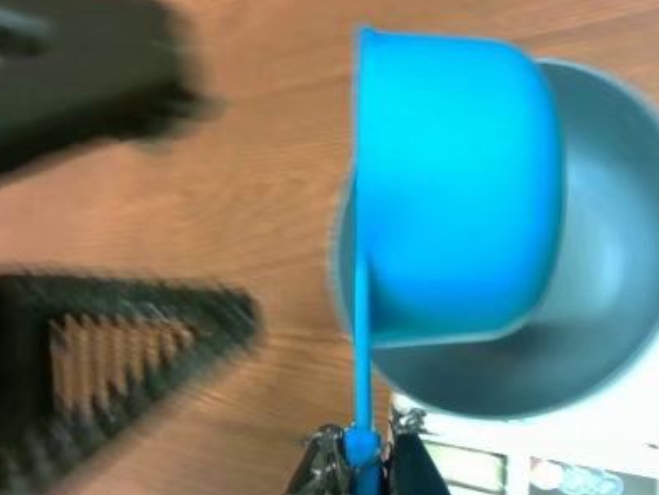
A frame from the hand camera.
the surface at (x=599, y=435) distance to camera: 26.2 centimeters
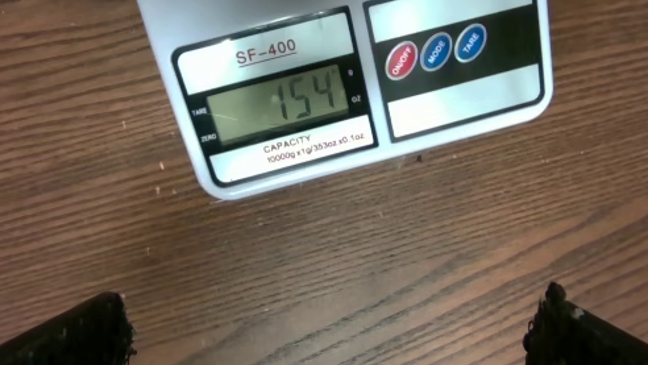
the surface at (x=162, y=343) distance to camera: 20.1 centimeters
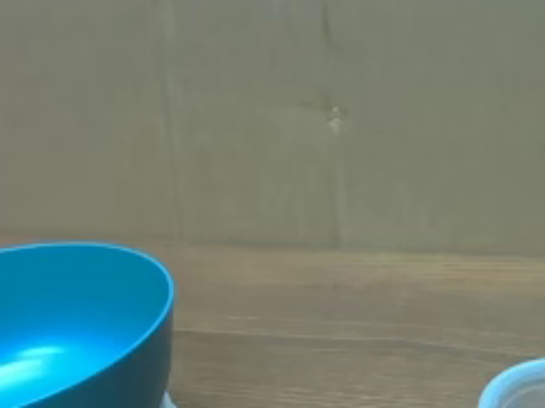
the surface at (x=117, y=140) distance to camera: 69.9 centimeters
